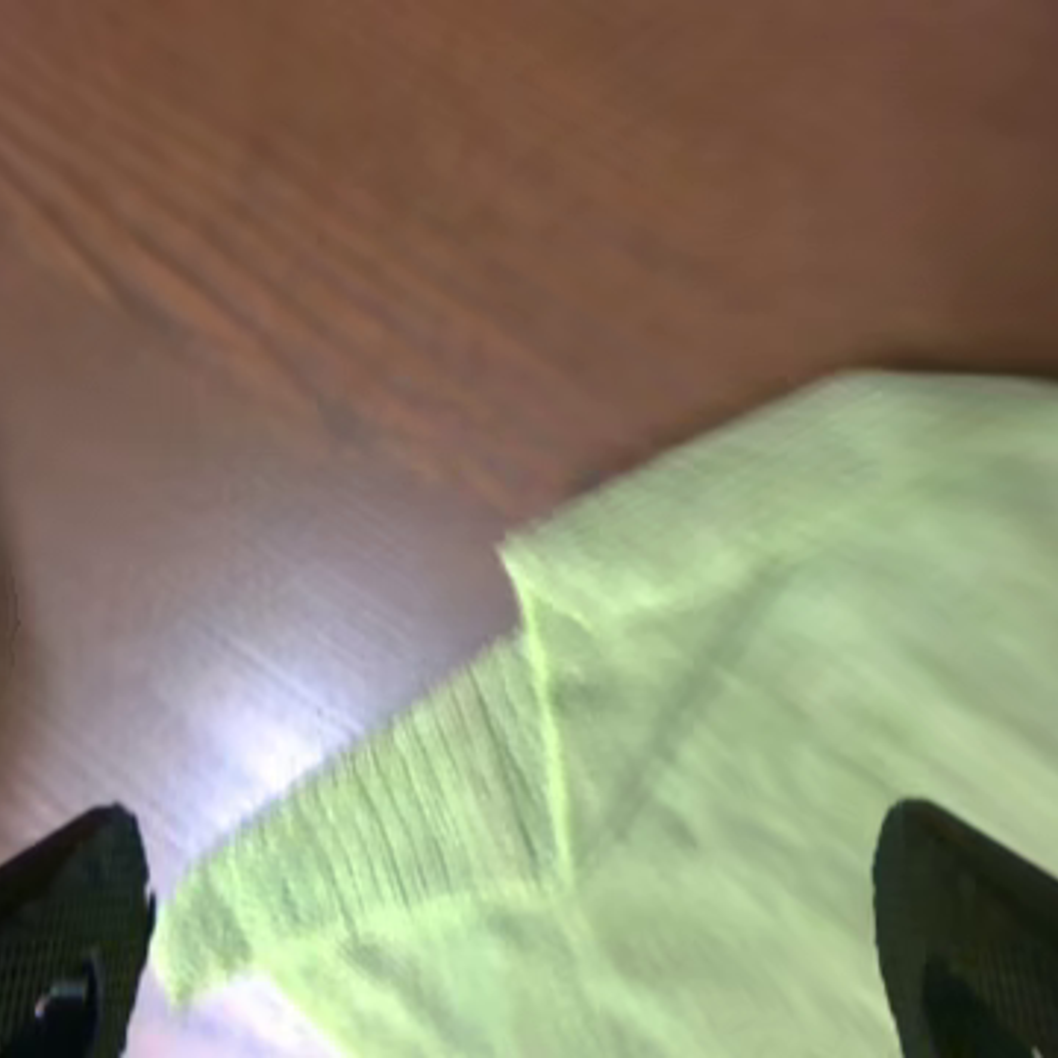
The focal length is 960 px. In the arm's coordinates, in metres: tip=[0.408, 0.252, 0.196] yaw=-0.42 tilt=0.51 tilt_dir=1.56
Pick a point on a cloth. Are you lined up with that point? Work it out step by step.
Cloth: pixel (971, 592)
Going straight down, the gripper lands at: (638, 669)
Error right in the picture ≈ 0.090 m
Error up in the picture ≈ 0.025 m
Picture right, in the arm's axes = (cos(yaw), sin(yaw)) = (cos(-0.42), sin(-0.42)) = (0.913, -0.408)
Picture up, in the arm's axes = (-sin(yaw), cos(yaw)) = (0.408, 0.913)
Move = error right * picture right + error up * picture up = 0.090 * (0.913, -0.408) + 0.025 * (0.408, 0.913) = (0.092, -0.014) m
Goal = tip + move = (0.408, 0.252) + (0.092, -0.014) = (0.500, 0.238) m
Distance to move = sqrt(0.092^2 + (-0.014)^2) = 0.093 m
Lined up (within 0.02 m)? 0.093 >= 0.02, so no
